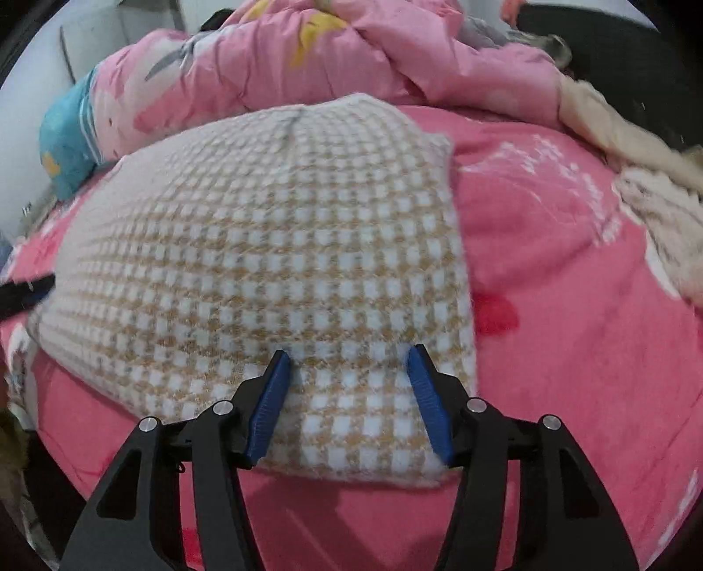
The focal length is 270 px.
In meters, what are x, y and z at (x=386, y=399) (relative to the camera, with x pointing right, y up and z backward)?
(0.015, -0.042, -0.098)

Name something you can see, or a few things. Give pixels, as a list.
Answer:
- bunched pink quilt [308,57]

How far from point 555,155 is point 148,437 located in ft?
1.342

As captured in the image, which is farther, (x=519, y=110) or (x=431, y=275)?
(x=519, y=110)

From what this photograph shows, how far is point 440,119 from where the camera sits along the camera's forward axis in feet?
0.914

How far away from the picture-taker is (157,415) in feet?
0.304

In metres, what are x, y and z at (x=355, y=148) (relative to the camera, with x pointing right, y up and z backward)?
(0.005, 0.095, -0.162)

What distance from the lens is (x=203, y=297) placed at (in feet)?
0.379

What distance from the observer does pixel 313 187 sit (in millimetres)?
144

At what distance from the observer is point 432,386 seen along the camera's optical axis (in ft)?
0.275

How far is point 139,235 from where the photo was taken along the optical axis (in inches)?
4.90

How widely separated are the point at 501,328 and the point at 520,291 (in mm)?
31

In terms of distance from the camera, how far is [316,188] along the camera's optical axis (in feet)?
0.471

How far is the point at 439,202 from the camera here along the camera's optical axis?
12.8cm

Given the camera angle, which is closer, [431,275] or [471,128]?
[431,275]

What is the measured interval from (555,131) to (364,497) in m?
0.486

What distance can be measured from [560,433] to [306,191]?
0.516ft

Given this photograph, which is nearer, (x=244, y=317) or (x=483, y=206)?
(x=244, y=317)
